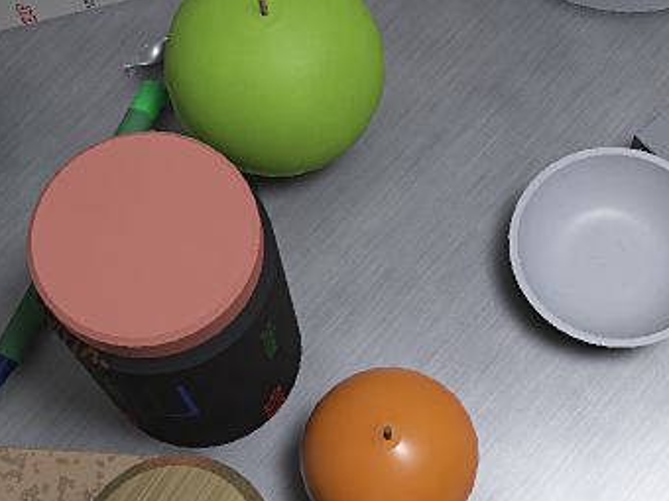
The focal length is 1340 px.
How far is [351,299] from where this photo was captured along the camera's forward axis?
0.513m

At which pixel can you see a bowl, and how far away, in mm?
[616,246], 510 mm

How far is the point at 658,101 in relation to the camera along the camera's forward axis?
53.7 centimetres

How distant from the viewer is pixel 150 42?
22.00 inches

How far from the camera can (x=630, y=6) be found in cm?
54.4

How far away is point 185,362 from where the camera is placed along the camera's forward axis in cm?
39.9

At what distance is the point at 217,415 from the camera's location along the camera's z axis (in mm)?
453

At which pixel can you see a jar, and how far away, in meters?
(168, 287), 0.388 meters

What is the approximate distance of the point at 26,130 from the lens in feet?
1.795
